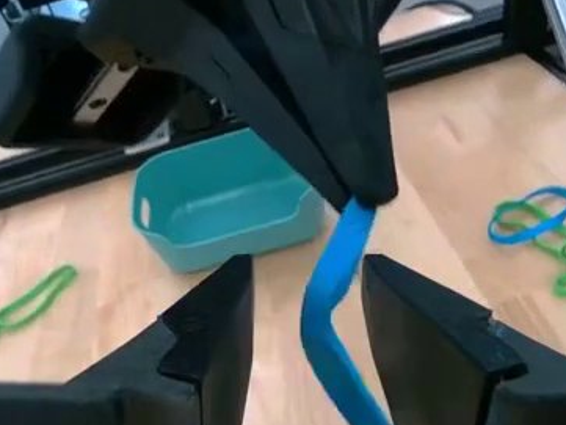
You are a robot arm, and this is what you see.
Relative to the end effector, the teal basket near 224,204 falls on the left.
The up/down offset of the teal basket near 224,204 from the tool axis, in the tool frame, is 11 cm down.
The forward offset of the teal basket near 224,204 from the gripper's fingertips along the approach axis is 34 cm.
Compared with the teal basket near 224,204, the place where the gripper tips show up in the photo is lower.
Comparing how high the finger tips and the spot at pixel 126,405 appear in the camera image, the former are higher.
